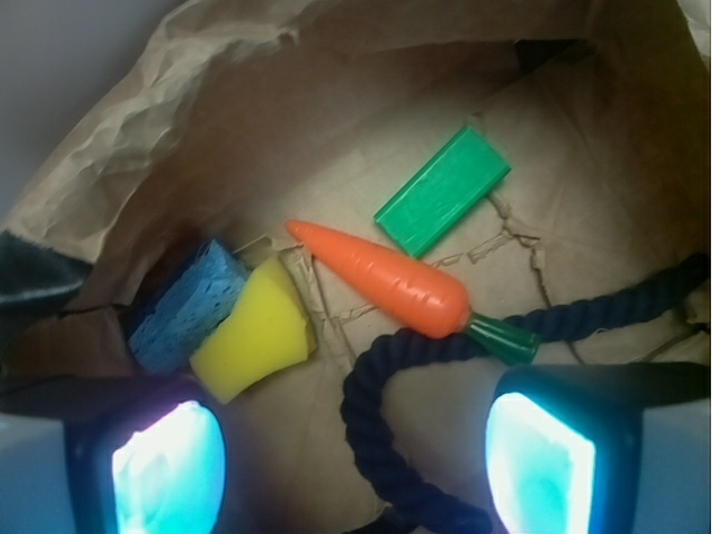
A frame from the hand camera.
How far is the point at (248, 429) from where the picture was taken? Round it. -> 7 inches
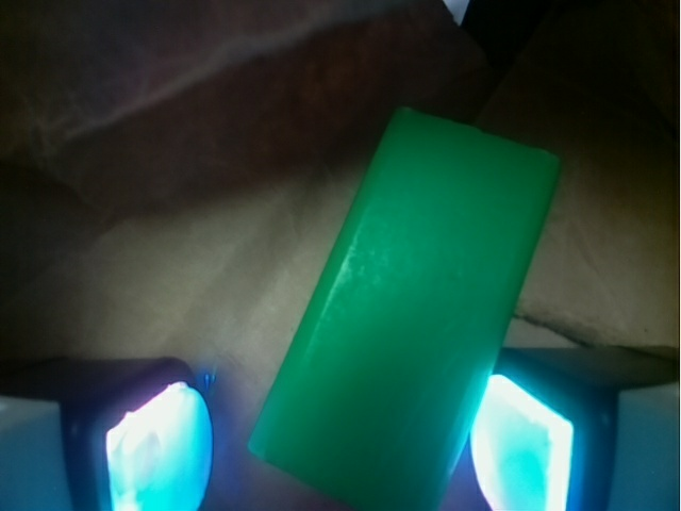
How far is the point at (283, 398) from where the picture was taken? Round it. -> 3 inches
